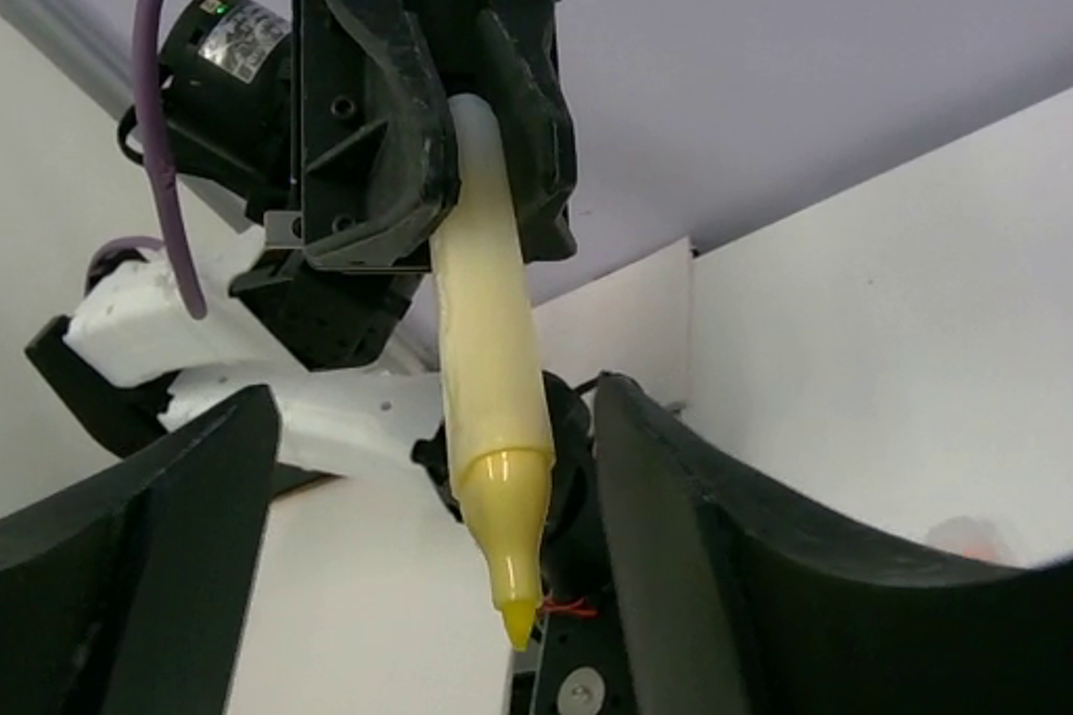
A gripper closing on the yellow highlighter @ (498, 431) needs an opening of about 1.6 cm.
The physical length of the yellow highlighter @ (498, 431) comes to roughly 9.7 cm.
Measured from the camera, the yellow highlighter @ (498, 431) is 12.7 cm away.
